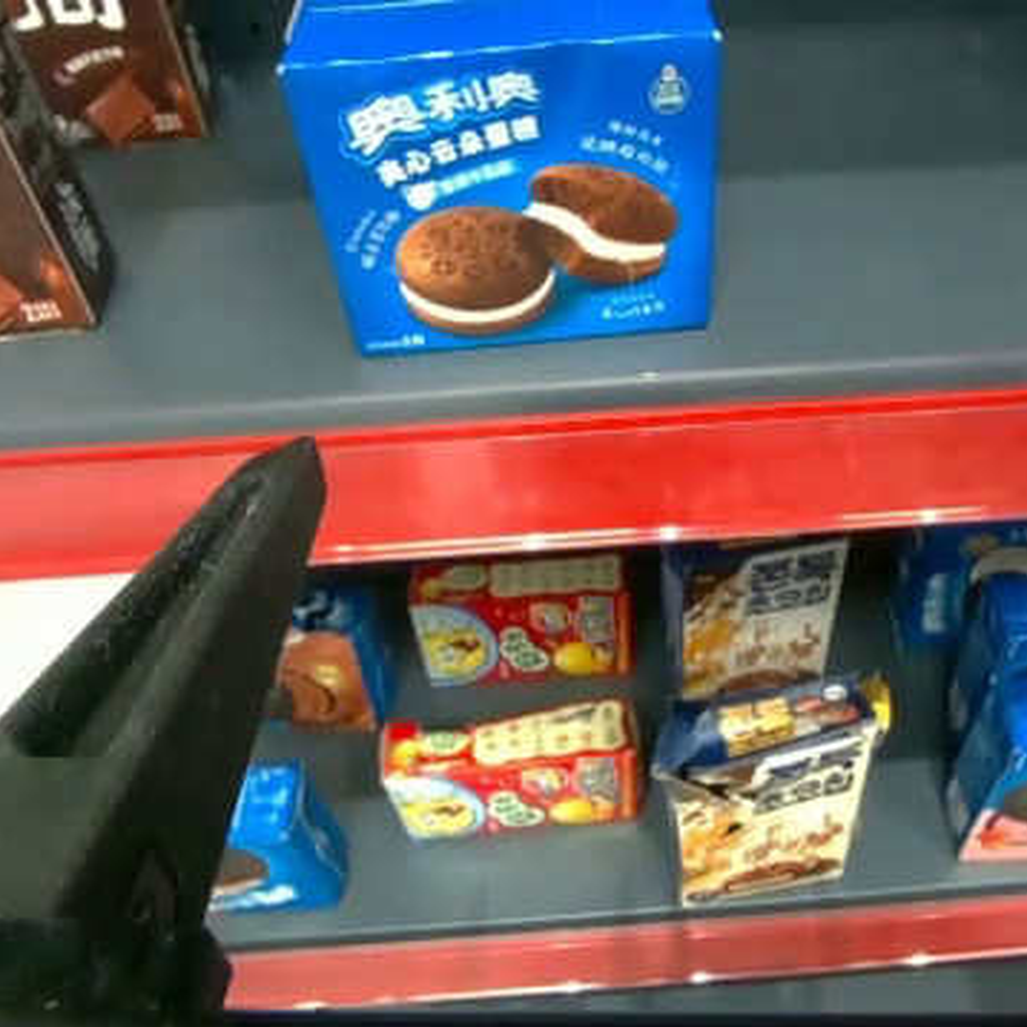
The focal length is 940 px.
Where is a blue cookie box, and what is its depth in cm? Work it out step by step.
Position in the image: (506, 176)
Endpoints: (311, 177), (715, 177)
Apparent span = 715 - 311 = 404 px
True span ≈ 10.8 cm
Distance = focal length × true span / apparent span = 940 × 10.8 / 404 = 25.1 cm
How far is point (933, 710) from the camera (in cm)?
65.2
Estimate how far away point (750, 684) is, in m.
0.63
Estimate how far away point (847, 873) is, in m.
0.58
